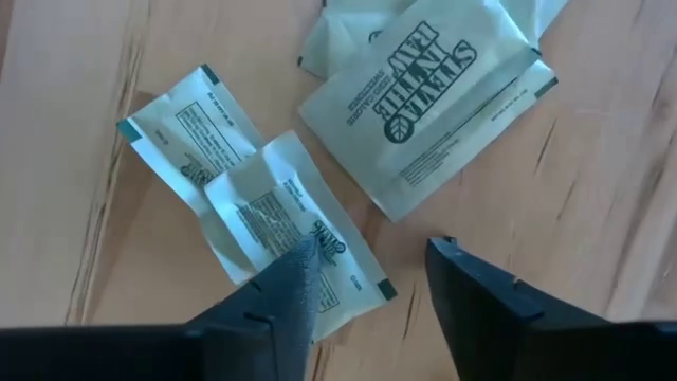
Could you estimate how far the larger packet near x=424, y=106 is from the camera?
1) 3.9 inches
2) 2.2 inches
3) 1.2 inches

1

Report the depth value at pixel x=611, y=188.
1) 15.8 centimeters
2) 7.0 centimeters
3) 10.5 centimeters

3

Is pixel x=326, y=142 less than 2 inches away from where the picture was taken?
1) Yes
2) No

2

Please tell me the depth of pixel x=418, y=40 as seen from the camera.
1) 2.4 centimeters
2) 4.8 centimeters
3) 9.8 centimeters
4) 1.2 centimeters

3

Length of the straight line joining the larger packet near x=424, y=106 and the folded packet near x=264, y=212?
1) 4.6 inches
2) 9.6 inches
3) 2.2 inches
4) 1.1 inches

3

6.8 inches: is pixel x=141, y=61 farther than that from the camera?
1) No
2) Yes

1

